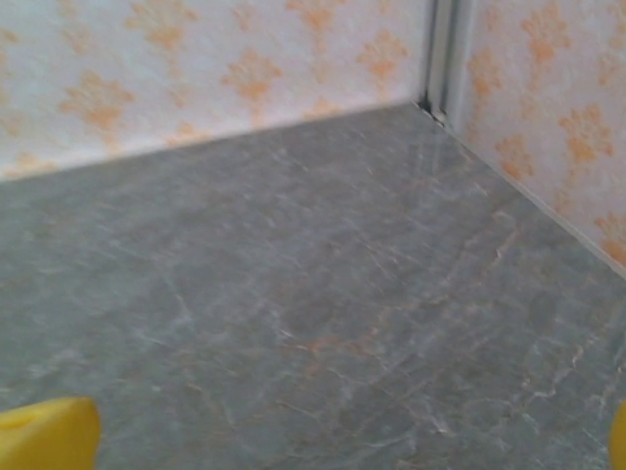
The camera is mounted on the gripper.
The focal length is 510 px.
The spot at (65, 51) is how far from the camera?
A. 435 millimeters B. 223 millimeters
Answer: A
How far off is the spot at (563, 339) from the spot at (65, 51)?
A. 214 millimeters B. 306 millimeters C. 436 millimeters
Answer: C
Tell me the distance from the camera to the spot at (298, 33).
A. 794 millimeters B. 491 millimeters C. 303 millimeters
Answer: B
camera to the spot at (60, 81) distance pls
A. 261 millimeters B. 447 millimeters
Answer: B
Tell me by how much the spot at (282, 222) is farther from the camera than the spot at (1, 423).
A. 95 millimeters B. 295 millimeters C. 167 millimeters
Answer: B
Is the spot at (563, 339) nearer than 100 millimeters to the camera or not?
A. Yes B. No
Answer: B
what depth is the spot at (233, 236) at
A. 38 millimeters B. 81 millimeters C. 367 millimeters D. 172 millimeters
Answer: C
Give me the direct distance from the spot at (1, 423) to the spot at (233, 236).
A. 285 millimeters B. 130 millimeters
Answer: A
